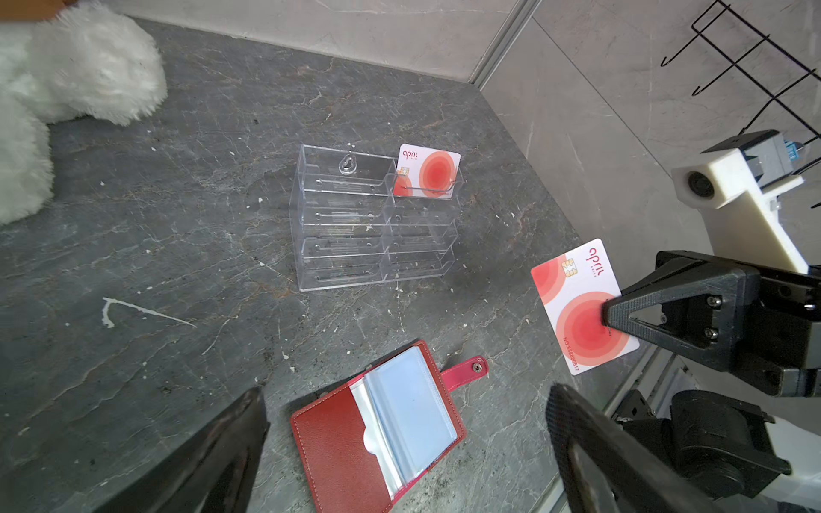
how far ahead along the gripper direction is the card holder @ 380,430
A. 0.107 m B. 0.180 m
A.
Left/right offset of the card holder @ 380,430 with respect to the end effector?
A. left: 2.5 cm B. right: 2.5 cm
A.
